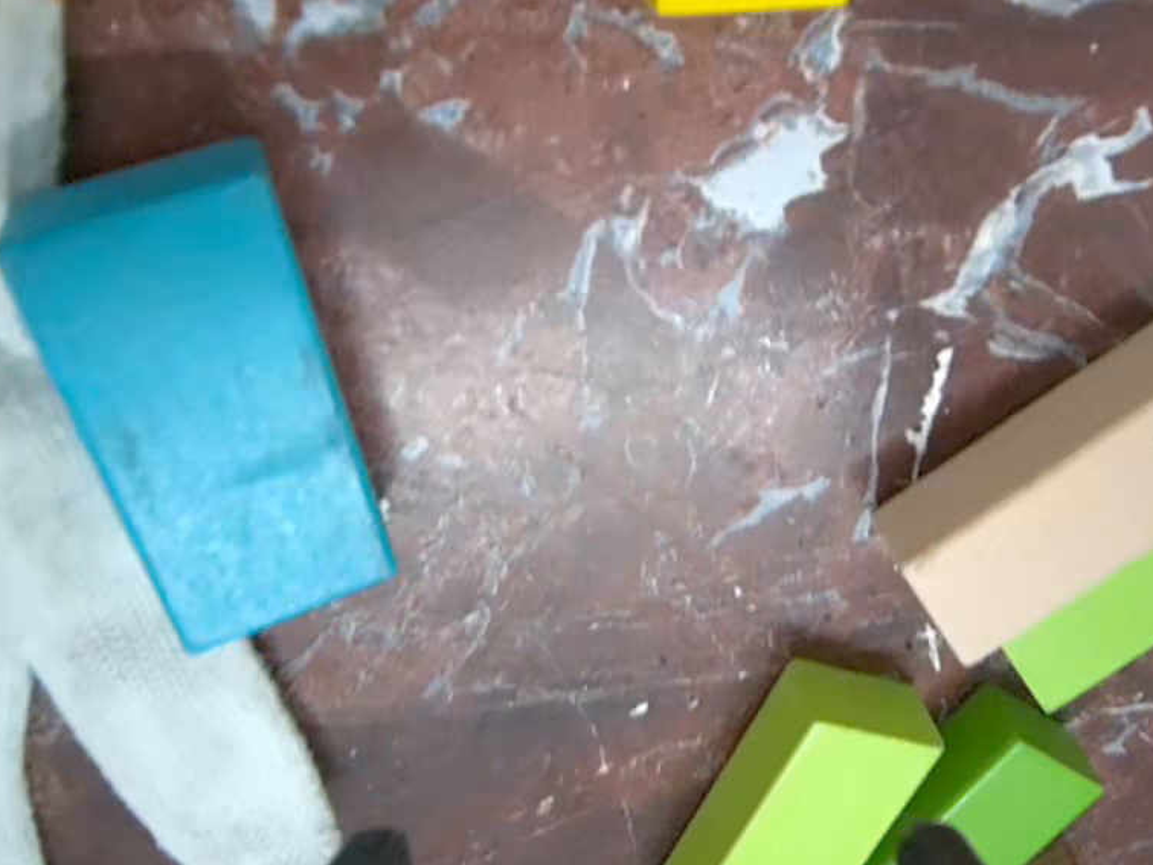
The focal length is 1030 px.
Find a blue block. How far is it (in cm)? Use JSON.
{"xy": [157, 282], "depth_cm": 11.9}
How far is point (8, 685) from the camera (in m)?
0.153
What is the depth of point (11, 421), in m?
0.131
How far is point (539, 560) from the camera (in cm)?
17.0
